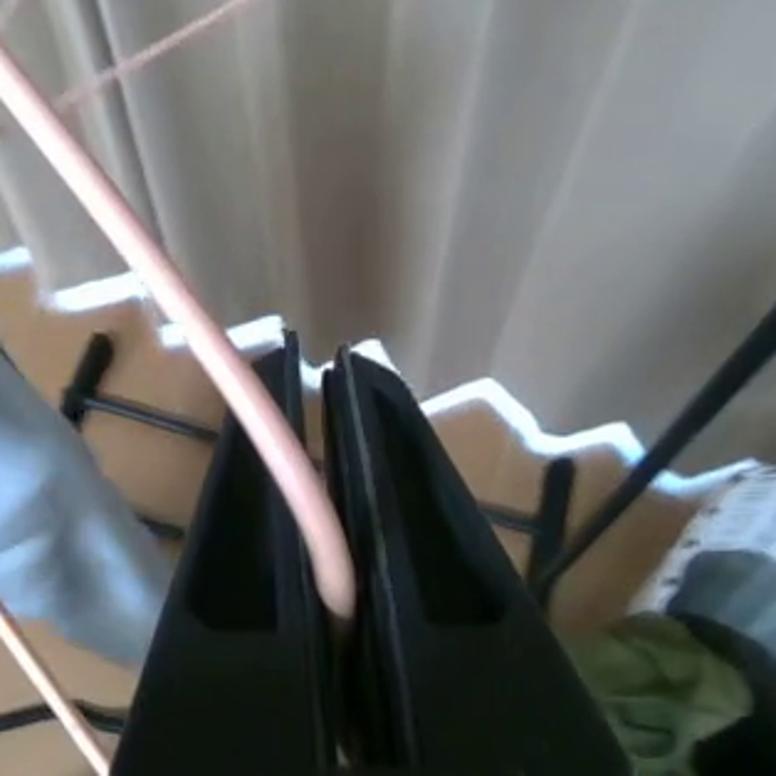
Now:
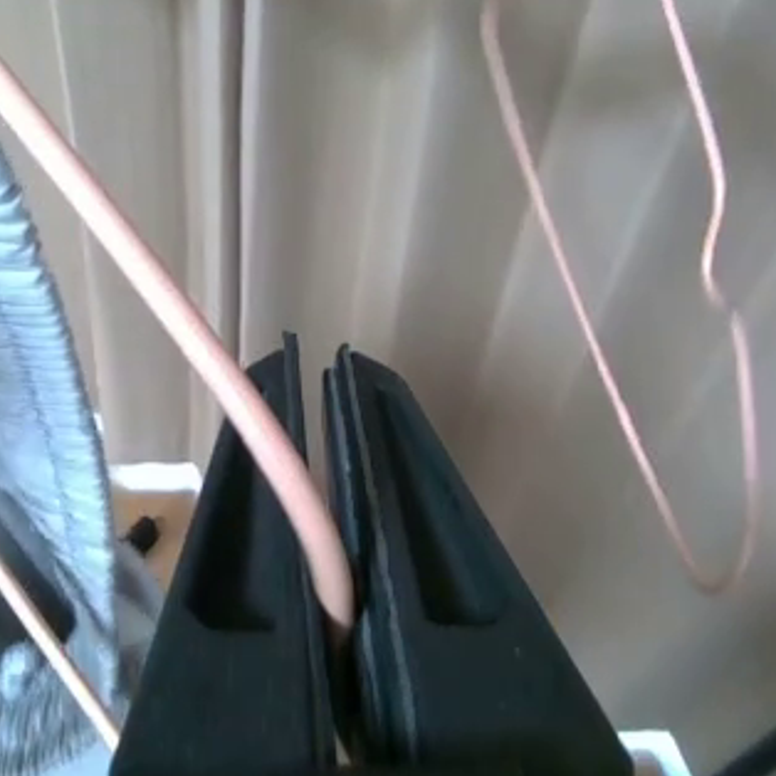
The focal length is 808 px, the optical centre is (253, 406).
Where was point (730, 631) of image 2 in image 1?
[663, 315]
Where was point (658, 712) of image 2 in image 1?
[606, 406]
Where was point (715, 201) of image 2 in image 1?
out of view
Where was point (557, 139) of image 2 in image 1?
out of view
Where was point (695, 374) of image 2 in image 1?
[593, 65]
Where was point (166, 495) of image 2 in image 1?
[113, 309]
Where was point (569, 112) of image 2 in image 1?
out of view
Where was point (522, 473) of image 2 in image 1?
[444, 206]
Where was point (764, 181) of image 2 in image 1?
out of view
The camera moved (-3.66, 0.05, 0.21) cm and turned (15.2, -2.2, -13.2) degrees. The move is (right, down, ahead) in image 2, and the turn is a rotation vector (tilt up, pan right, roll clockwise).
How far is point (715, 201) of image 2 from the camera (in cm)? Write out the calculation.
In image 1: out of view, so can't triangulate
Depth by eye ≈ 59.4 cm
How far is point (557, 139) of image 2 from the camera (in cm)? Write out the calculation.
In image 1: out of view, so can't triangulate
Depth by eye ≈ 61.8 cm
